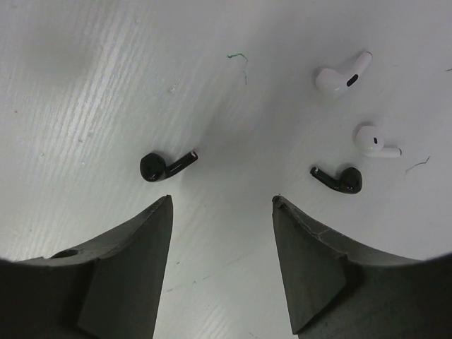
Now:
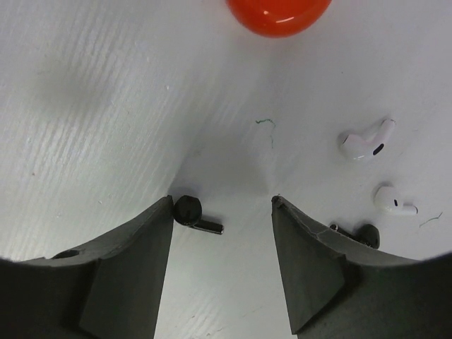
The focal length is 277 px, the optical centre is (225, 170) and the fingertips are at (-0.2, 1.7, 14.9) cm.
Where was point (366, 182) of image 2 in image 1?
[345, 122]
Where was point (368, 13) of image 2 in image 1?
out of view
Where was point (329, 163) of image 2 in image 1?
[305, 101]
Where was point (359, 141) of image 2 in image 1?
[334, 74]
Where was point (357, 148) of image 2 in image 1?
[332, 82]
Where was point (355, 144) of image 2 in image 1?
[330, 78]
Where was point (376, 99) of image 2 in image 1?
[351, 31]
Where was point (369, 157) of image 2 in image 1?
[344, 89]
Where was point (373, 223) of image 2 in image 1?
[355, 166]
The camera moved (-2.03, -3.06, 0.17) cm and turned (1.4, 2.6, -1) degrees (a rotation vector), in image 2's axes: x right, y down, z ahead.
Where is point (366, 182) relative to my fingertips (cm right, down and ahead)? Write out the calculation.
Match in image 1: (345, 122)
Lens distortion: small
Corrected for the turn = (345, 122) rotated by (-1.4, -2.6, 1) degrees = (331, 132)
Disparity in y = 132 - 182 = -50 px
Pixels from centre = 132 - 170 = -38 px
Depth = (focal length × move down - pixels from centre × move ahead) / disparity = (277 × (-3.06) - (-38) × 0.17) / (-50) = (-847.62 - (-6.46)) / (-50) = -841.16 / (-50) = 16.8 cm
Right of the camera = (x - centre x) × depth / focal length = (366 - 225) × 16.8 / 277 = 8.6 cm
Down from the camera = (y - centre y) × depth / focal length = (182 - 170) × 16.8 / 277 = 0.7 cm
From the fingertips = (right, down, depth) - fingertips = (8.6, 0.7, 16.8) - (-0.2, 1.7, 14.9) = (8.8, -1.0, 1.9) cm
Would closing now pinch that exact spot? no
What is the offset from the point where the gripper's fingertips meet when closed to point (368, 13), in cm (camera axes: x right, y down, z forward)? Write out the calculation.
Match in image 1: out of view, so can't triangulate
Estimated depth ≈ 13.0 cm
Right of the camera ≈ 6.8 cm
Down from the camera ≈ -7.5 cm
From the fingertips = (right, down, depth) - fingertips = (6.8, -7.5, 13.0) - (-0.2, 1.7, 14.9) = (7.0, -9.2, -1.9) cm
Would closing now pinch that exact spot? no
